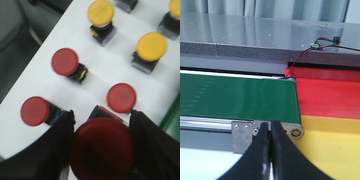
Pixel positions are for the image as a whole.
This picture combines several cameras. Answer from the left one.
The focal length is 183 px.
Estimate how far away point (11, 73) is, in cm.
116.0
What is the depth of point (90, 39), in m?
0.333
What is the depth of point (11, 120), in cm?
31.8
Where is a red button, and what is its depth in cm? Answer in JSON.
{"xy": [102, 148], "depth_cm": 10.1}
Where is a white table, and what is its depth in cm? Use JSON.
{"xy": [94, 71], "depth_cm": 32.1}
